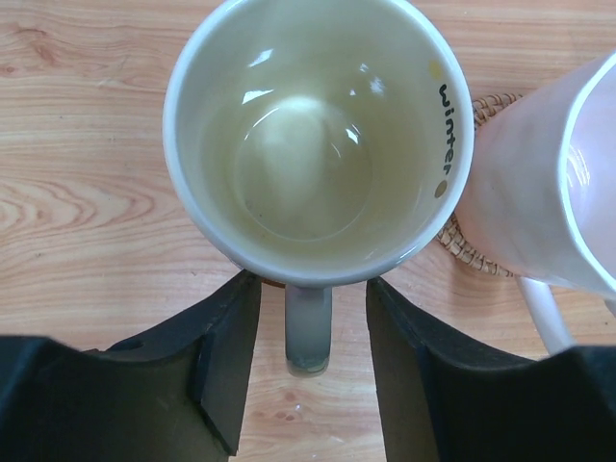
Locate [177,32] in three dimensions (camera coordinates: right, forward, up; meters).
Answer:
(-0.071, 0.193, 0.105)

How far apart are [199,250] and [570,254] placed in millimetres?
160

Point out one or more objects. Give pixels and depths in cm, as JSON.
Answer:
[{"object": "pale pink cup", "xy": [549, 192], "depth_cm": 11.4}, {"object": "cream cup", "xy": [308, 144], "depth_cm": 15.6}, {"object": "woven tan coaster", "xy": [472, 250], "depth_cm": 20.0}]

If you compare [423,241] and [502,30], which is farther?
[502,30]

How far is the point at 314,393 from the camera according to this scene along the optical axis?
0.20 metres

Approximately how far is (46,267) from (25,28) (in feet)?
0.40

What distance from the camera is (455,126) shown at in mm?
101

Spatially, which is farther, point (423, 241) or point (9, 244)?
point (9, 244)

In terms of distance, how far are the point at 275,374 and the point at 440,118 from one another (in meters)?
0.15

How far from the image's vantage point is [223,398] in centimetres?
9.4

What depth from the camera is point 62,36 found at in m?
0.19

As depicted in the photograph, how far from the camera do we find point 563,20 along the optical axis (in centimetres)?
20.8

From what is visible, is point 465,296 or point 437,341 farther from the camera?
point 465,296

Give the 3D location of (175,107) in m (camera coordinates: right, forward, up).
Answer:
(-0.034, 0.091, 0.031)

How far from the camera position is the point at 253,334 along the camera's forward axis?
0.442 ft

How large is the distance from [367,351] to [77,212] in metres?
0.17

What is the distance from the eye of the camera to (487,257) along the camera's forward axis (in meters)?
0.19

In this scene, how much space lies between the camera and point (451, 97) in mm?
100
